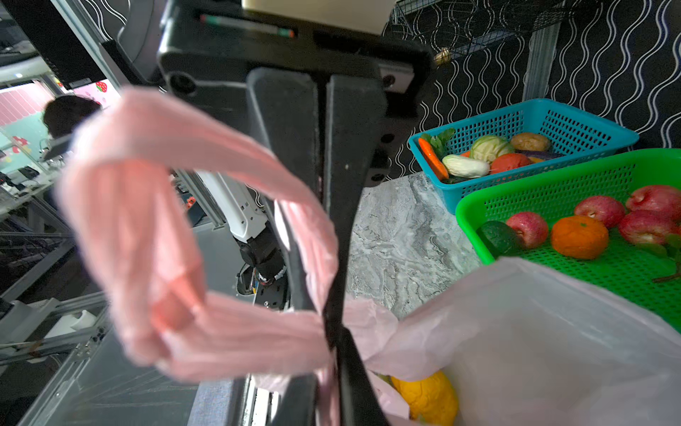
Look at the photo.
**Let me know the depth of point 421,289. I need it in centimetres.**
Somewhere near 44.6 cm.

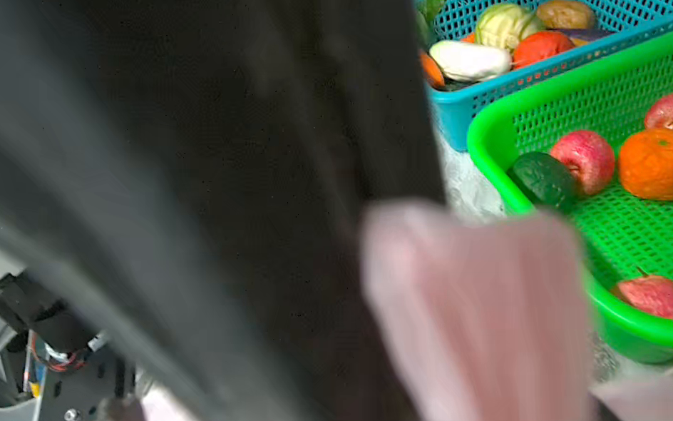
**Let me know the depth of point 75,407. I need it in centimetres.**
Somewhere near 45.8 cm.

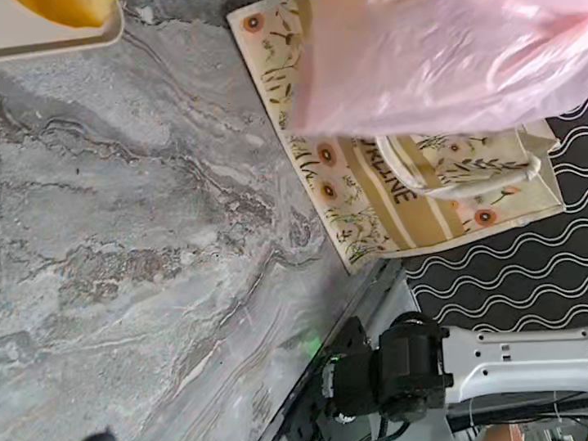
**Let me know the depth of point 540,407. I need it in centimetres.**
Somewhere near 63.2 cm.

